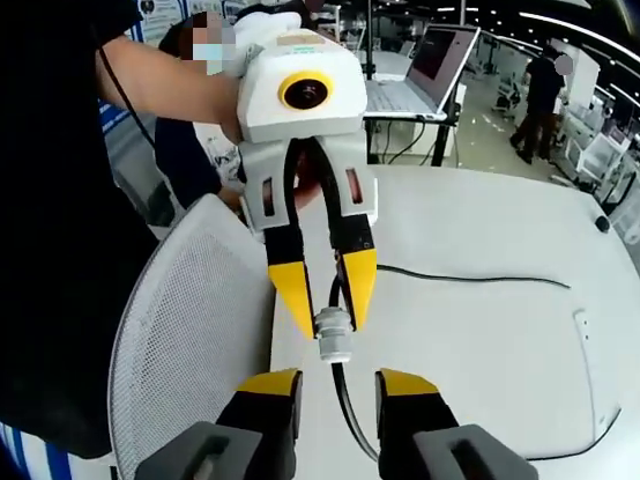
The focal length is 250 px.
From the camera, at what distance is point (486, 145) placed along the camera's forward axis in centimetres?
230.9

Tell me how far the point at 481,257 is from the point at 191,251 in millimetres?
470

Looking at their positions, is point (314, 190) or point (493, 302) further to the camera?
point (493, 302)

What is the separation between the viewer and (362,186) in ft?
0.46

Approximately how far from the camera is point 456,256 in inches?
15.34

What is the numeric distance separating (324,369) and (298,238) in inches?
8.96

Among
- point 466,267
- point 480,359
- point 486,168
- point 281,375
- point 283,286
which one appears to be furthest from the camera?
point 486,168

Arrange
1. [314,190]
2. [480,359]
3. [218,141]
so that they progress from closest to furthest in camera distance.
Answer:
[314,190], [480,359], [218,141]

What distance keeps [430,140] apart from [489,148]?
1205mm

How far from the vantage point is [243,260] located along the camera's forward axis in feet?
1.14

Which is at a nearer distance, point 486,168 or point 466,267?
point 466,267

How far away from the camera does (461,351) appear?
0.28 metres

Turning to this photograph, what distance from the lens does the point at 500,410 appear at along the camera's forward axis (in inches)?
8.27

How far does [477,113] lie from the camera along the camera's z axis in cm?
298.7

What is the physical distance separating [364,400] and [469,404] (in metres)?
0.15

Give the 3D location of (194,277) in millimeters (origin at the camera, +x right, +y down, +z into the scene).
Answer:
(-155, 44, 272)

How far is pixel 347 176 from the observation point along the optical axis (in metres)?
0.14

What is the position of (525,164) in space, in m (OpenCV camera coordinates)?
(2.438, -0.952, 2.071)

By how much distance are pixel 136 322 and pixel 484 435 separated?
0.28 meters

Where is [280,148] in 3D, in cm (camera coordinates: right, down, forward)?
(-2.4, -5.4, 13.6)

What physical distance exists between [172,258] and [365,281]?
0.23 metres

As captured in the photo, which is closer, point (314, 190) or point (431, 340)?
point (314, 190)

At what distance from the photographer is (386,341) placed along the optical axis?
0.31m
